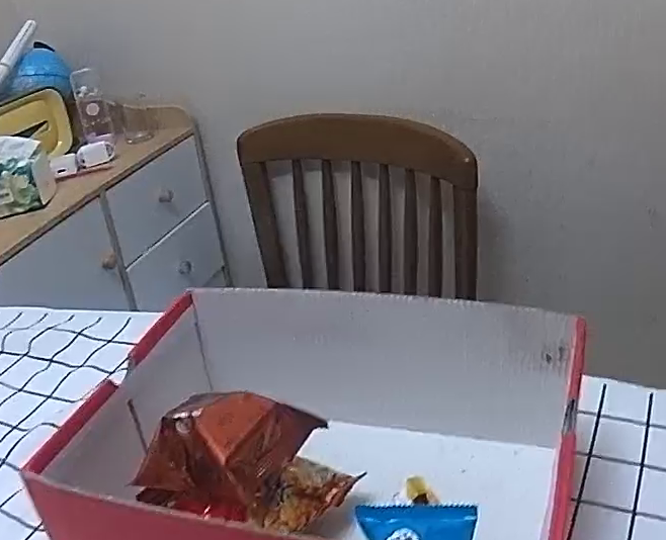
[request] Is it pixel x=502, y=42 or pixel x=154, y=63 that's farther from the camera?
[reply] Pixel x=154, y=63
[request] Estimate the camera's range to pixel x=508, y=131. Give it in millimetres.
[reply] 1173 millimetres
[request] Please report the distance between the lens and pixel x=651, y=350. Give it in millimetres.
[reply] 1235 millimetres
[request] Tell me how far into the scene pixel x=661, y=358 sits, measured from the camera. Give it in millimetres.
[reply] 1235 millimetres
